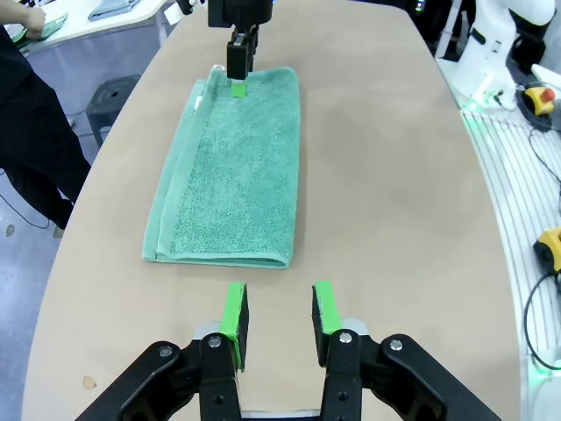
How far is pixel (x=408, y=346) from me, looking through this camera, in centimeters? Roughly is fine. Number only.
10
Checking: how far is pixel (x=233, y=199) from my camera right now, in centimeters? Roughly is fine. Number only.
39
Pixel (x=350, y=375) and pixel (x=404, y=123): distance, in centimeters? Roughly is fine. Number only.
46
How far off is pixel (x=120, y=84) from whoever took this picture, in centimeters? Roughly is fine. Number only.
131
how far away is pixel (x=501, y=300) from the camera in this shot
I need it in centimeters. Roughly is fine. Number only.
31
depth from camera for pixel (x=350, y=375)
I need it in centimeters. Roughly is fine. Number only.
9
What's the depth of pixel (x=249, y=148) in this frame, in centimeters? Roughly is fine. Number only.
44
